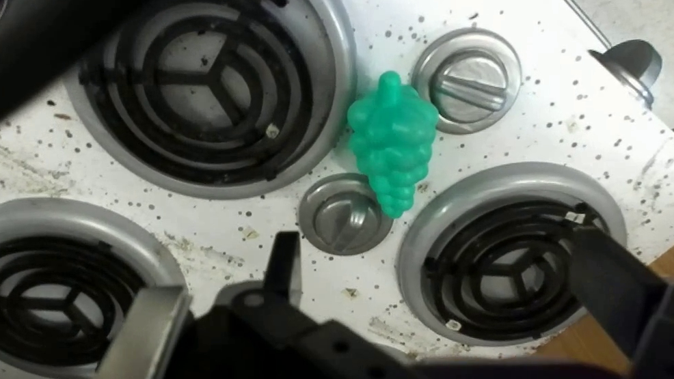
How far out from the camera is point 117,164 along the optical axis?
10.31 inches

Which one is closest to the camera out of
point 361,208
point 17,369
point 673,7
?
point 361,208

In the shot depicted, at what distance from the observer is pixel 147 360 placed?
93 mm

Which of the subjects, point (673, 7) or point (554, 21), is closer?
point (554, 21)

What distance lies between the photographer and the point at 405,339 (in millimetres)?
324

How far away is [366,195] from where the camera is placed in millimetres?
263

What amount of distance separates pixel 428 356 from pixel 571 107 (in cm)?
18.5

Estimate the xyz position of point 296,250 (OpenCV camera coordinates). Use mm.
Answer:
(-11, 17, 140)

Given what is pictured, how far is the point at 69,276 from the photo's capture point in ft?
0.911

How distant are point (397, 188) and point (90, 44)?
5.97 inches

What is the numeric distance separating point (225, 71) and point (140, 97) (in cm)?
4.2

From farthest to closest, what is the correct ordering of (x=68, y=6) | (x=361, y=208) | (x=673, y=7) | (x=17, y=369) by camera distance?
(x=673, y=7)
(x=17, y=369)
(x=361, y=208)
(x=68, y=6)

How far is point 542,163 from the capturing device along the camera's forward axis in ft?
0.853

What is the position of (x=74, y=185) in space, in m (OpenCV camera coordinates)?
(-0.138, -0.002, 0.267)

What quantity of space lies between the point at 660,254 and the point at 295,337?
0.285 metres

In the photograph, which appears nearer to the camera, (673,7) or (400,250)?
(400,250)

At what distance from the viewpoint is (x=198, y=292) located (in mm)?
304

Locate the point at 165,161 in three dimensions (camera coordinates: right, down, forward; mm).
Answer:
(-84, -14, 250)

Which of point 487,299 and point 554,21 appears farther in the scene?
point 487,299

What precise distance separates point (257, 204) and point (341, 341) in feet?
0.617

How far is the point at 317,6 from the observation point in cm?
21.3

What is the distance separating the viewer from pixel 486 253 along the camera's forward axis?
0.890 feet

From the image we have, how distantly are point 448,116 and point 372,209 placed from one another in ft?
0.206
